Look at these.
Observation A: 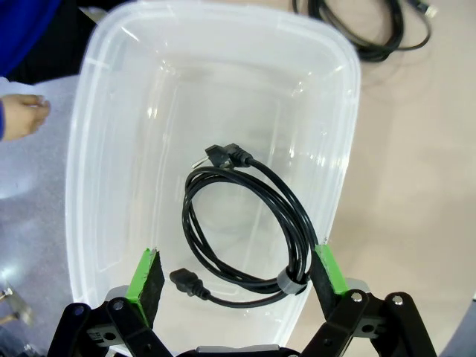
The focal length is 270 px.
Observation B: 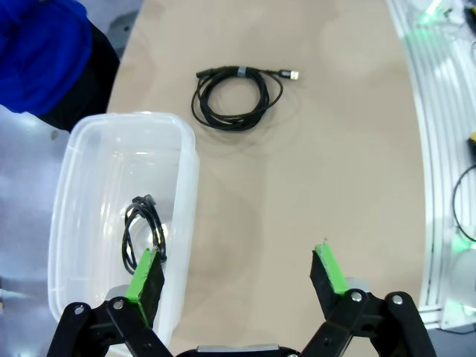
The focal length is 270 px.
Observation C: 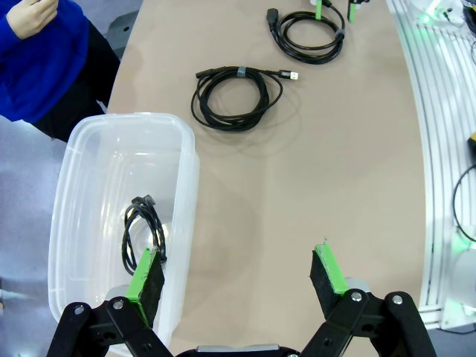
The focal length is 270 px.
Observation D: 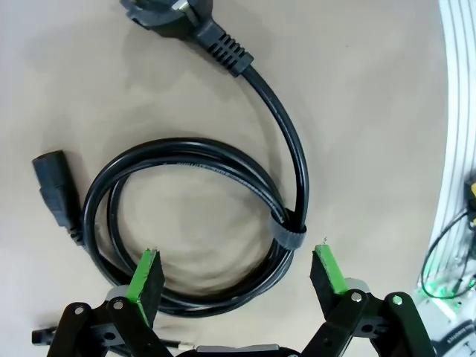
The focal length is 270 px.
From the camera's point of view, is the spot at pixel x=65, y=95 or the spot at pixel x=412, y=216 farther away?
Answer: the spot at pixel x=412, y=216
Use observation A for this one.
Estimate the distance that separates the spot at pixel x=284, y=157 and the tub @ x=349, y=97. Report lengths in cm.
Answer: 12.1 cm
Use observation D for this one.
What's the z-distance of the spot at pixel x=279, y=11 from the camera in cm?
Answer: 11.8 cm
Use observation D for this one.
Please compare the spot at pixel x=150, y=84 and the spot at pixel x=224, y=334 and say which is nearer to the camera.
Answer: the spot at pixel x=150, y=84
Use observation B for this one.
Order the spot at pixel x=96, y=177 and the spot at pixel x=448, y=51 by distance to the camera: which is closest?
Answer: the spot at pixel x=96, y=177
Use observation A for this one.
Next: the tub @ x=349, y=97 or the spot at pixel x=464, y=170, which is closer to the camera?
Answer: the tub @ x=349, y=97
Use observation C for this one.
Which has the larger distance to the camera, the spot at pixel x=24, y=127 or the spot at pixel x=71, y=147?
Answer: the spot at pixel x=24, y=127
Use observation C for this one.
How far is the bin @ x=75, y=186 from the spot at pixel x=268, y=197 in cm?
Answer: 30.9 cm
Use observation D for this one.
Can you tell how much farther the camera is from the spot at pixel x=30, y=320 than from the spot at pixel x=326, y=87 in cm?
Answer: 5.3 cm
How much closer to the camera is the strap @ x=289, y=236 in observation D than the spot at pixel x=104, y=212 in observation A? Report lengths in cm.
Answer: 10.9 cm
